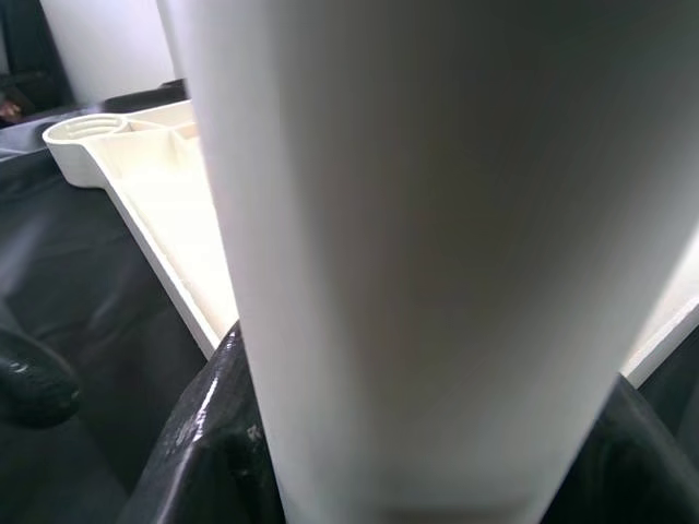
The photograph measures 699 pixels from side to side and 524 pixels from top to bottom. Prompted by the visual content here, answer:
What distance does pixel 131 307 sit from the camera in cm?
21.5

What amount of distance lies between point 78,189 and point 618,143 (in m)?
0.362

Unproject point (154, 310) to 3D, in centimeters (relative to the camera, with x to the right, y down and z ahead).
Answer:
(-9.5, 2.6, 21.3)

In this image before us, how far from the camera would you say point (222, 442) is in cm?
5.8

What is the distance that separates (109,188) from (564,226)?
0.307 metres

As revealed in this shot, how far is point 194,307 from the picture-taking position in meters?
0.182

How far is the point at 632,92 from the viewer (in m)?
0.043

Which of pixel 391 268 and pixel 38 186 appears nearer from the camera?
pixel 391 268

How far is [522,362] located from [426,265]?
19mm

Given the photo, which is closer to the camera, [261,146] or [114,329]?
[261,146]

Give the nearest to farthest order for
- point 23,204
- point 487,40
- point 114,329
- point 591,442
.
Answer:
point 487,40
point 591,442
point 114,329
point 23,204

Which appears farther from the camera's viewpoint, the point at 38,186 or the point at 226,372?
the point at 38,186

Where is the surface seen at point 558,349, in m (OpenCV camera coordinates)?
(0.027, 0.012, 0.057)

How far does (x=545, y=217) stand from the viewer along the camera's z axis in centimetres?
4.8

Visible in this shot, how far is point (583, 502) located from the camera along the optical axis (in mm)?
61

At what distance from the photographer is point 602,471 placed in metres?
0.060

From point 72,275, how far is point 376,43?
25.3cm

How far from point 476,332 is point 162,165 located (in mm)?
325

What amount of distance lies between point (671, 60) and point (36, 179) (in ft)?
1.313

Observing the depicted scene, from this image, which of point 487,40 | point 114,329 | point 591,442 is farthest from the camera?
point 114,329

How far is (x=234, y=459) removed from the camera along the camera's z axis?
0.058m

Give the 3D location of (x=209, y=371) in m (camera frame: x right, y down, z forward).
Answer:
(-0.021, 0.017, 0.065)

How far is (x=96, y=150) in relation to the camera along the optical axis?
1.013ft
